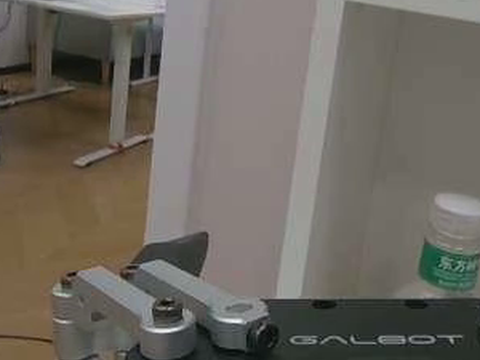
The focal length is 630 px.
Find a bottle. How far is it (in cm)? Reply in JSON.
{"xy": [458, 218], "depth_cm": 42.2}
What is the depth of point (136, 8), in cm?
321.4
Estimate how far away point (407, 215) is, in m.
0.661
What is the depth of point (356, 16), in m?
0.436
